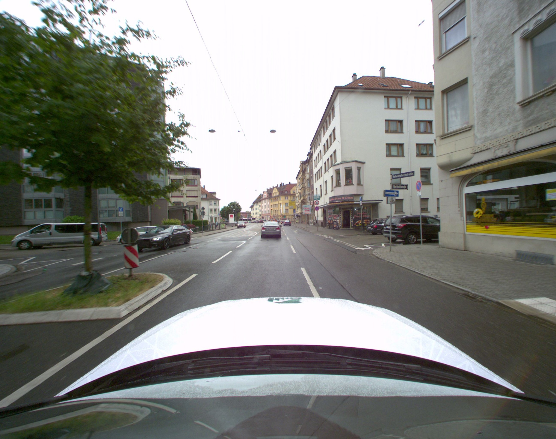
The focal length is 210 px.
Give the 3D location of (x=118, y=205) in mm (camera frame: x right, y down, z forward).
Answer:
(-18760, -1432, 23891)

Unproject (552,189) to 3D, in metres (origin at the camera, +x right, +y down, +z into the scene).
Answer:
(7.28, -0.78, 5.61)

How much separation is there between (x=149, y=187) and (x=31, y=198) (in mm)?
26886

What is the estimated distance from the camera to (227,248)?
11113 mm

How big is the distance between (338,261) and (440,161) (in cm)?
620

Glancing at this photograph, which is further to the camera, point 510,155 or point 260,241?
point 260,241

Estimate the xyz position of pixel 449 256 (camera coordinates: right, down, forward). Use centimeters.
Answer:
(595, 133, 737)

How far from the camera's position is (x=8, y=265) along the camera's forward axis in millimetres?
9056

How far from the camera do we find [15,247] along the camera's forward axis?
16351 mm

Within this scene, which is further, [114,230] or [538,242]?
[114,230]

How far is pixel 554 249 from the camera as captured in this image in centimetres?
554

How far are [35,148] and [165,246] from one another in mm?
9535

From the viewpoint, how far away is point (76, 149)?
3.64m

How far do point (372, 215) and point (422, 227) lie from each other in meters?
11.8

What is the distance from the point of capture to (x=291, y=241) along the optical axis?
46.2 feet

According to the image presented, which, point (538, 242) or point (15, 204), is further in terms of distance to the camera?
point (15, 204)

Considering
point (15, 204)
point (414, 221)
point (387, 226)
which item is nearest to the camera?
point (414, 221)

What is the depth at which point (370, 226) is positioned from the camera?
1949cm

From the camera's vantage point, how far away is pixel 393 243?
1223 cm

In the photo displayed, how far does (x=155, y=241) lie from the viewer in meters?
12.2

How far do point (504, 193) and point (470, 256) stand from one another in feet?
17.3

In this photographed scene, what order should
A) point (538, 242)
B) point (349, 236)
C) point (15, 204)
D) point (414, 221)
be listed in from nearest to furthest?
point (538, 242)
point (414, 221)
point (349, 236)
point (15, 204)

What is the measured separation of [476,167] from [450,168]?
51.5 inches
